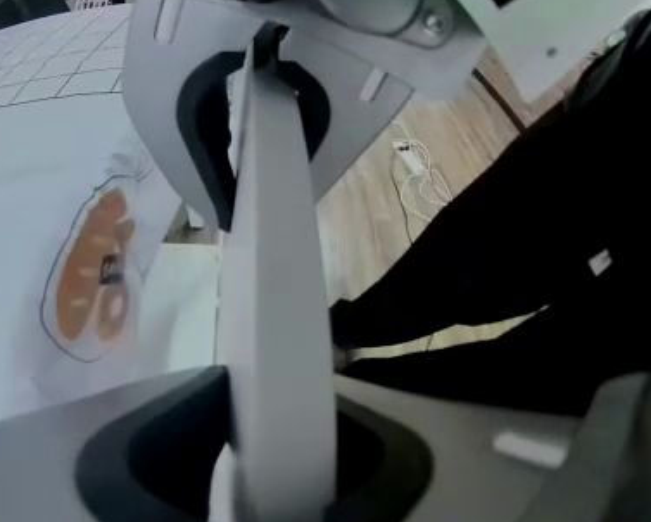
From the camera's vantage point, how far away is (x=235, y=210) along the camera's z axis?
0.352 feet

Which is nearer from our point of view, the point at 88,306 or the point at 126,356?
the point at 88,306

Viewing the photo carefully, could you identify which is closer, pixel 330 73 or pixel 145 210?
pixel 330 73

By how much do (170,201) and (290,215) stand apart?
28.0cm

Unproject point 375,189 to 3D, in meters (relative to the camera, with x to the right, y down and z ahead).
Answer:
(0.253, -0.346, 1.292)

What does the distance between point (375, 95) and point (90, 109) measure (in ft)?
0.803

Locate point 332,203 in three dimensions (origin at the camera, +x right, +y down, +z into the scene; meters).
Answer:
(0.036, -0.259, 1.181)

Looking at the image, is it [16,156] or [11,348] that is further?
[16,156]

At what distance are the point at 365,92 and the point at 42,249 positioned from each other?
0.636ft

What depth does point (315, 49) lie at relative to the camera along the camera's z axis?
0.066 m

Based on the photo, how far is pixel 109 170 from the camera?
0.143m

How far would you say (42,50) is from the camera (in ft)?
0.503

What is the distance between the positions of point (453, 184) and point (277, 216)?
1.674 meters

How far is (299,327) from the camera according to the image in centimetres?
7.6

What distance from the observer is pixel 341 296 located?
40.14 inches

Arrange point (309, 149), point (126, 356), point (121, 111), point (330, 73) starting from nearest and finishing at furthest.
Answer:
1. point (330, 73)
2. point (309, 149)
3. point (121, 111)
4. point (126, 356)

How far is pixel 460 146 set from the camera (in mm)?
1739

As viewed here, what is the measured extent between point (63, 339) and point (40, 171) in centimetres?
13.3

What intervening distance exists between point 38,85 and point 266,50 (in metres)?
0.307

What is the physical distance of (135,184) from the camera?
0.185 meters

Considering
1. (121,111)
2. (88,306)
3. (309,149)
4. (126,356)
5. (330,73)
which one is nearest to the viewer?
(330,73)

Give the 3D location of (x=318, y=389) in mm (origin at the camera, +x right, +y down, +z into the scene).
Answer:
(-1, 35, 70)

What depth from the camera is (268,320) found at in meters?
0.073
